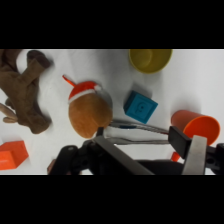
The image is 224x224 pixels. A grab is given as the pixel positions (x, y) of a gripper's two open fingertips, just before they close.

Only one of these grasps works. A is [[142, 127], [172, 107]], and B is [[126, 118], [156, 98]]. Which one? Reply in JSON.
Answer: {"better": "B", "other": "misses"}

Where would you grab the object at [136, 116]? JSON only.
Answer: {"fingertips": [[130, 120], [150, 92]]}

